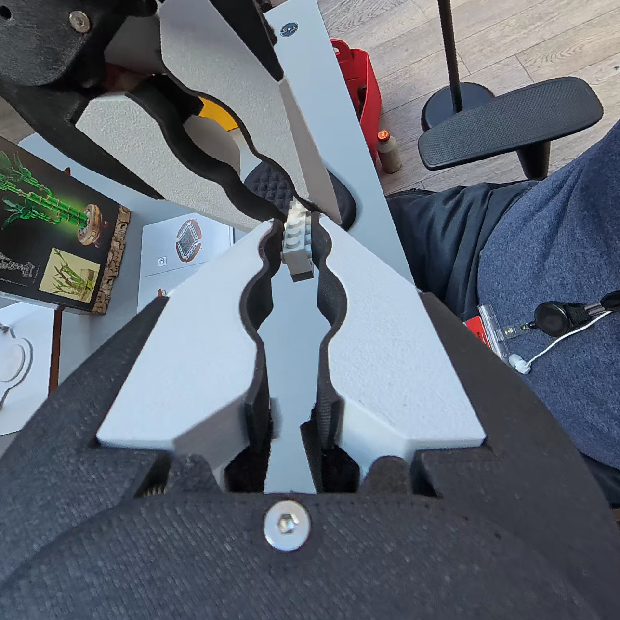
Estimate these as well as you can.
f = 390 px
(1) How far back from the lens is the point at [247, 62]?
A. 61 mm
B. 31 mm
C. 117 mm
Solution: C. 117 mm
(2) Give me the depth of the point at [130, 327].
A. 87 mm
B. 13 mm
C. 47 mm
D. 25 mm
Solution: A. 87 mm
(3) How far from the point at [130, 327] is the point at [79, 296]?
A. 1158 mm
B. 157 mm
C. 595 mm
D. 306 mm
Solution: C. 595 mm
